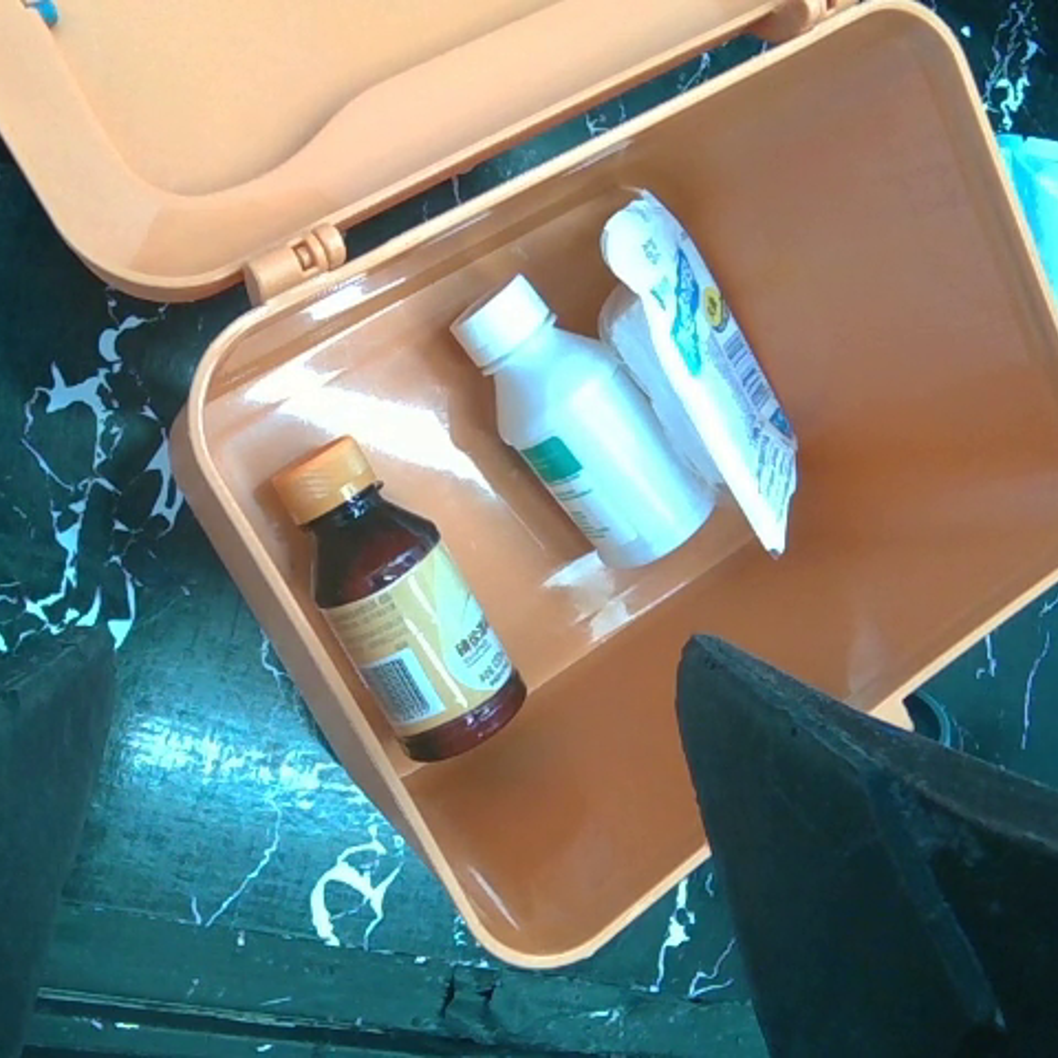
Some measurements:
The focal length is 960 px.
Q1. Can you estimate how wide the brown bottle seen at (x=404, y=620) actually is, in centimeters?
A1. 4.1

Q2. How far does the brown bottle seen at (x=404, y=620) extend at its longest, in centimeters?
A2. 9.8

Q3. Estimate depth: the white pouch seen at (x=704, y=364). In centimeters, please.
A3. 28.6

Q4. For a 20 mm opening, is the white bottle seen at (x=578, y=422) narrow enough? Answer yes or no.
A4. no

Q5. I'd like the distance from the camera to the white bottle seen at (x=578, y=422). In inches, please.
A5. 11.6

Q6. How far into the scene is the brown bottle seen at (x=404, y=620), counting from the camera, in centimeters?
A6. 27.8

